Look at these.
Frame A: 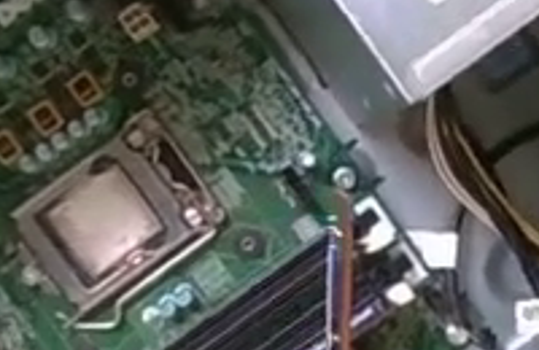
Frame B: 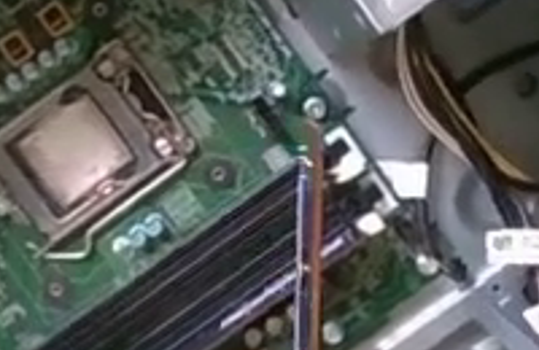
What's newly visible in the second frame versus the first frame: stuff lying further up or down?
down

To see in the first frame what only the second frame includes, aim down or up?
down

